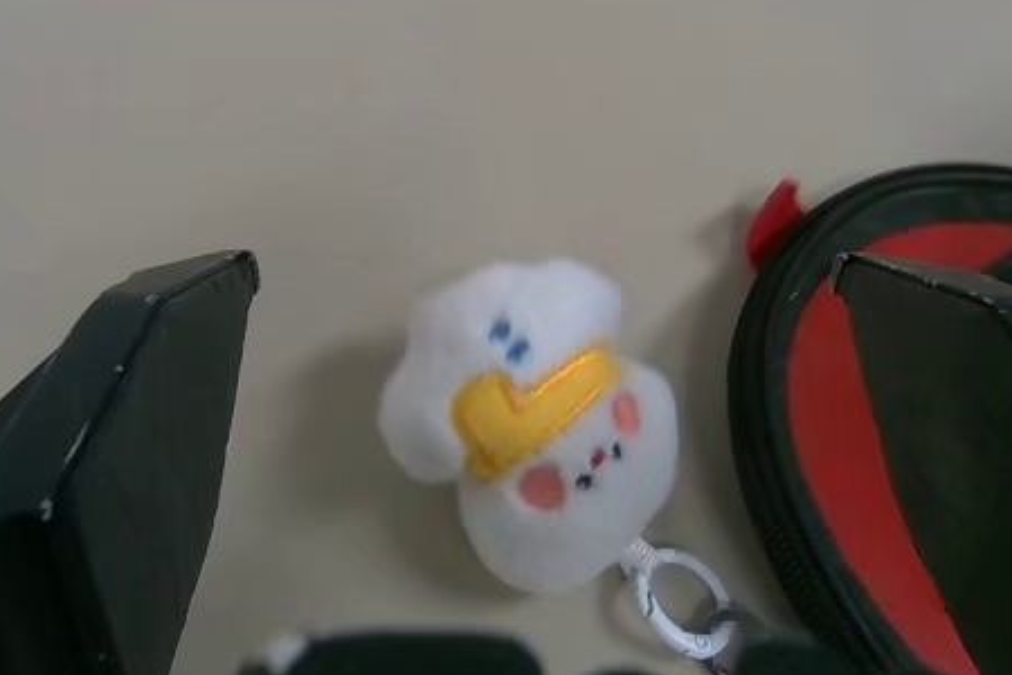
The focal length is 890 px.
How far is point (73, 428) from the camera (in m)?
0.064
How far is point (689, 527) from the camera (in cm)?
19.0
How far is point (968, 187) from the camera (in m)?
0.240
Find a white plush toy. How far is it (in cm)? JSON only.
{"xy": [513, 403], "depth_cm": 17.0}
